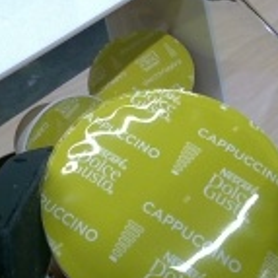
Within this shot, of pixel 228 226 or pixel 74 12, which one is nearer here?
pixel 228 226

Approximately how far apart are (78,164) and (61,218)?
0.039 ft

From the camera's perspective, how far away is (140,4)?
218 millimetres

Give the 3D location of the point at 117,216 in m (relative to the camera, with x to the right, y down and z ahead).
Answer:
(-0.004, 0.015, 0.081)

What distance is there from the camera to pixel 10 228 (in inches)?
2.67

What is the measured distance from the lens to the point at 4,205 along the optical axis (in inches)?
2.92

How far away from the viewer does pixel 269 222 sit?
0.082 metres

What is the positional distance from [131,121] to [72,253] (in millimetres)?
30

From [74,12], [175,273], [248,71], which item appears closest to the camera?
[175,273]

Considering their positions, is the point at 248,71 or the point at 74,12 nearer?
the point at 74,12

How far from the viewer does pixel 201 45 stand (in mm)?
205

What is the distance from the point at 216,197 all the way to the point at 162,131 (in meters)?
0.018

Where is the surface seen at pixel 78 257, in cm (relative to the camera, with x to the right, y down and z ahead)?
(-1.1, 2.3, 7.9)

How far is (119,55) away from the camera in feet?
0.699

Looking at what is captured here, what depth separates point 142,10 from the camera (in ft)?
0.719

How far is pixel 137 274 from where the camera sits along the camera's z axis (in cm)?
7.6
